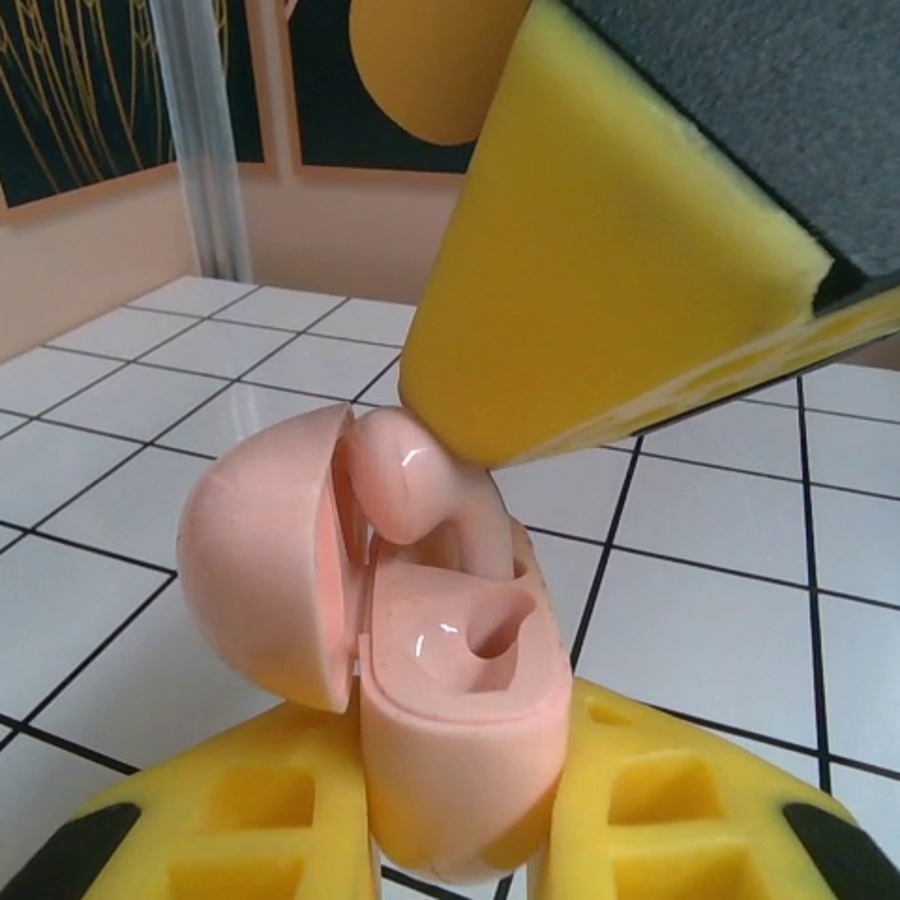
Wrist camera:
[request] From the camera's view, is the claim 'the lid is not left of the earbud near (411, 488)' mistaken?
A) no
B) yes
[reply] B)
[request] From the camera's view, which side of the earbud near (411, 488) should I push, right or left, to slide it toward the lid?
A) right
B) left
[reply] A)
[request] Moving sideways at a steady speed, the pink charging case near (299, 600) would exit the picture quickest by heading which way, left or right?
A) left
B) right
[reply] A)
